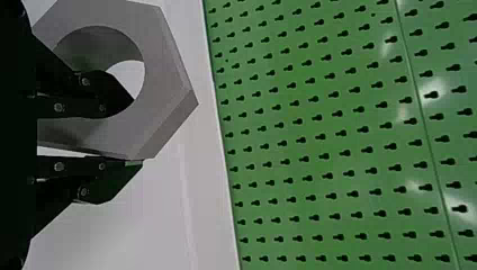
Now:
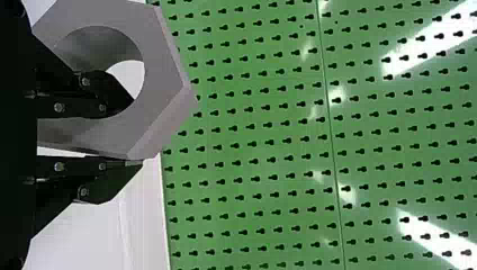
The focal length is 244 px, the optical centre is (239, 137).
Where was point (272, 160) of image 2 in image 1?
[350, 174]
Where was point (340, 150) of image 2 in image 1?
[444, 158]
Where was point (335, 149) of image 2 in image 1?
[437, 156]
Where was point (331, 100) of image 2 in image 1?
[423, 96]
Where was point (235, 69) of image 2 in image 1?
[297, 76]
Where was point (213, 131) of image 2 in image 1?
[279, 144]
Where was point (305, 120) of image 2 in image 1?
[389, 124]
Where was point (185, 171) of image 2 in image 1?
[252, 189]
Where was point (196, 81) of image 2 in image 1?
[258, 94]
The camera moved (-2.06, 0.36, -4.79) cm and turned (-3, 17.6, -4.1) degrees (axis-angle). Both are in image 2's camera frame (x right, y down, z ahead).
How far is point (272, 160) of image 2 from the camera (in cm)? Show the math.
Same point in image 1: (350, 174)
Lens distortion: small
With the camera's turn undone = (350, 174) rotated by (3, -17.6, 4.1) degrees = (266, 163)
Disparity in x = 266 − 272 = -6 px, too small to triangulate
Estimated depth ≈ 70.2 cm
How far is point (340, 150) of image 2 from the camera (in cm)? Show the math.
Same point in image 1: (444, 158)
Lens distortion: small
With the camera's turn undone = (444, 158) rotated by (3, -17.6, 4.1) degrees = (338, 152)
Disparity in x = 338 − 340 = -2 px, too small to triangulate
Estimated depth ≈ 67.1 cm
